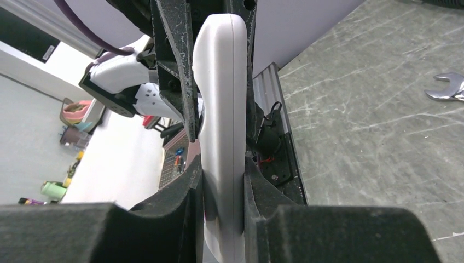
distance, fingertips to the silver wrench at x=451, y=93	363 millimetres
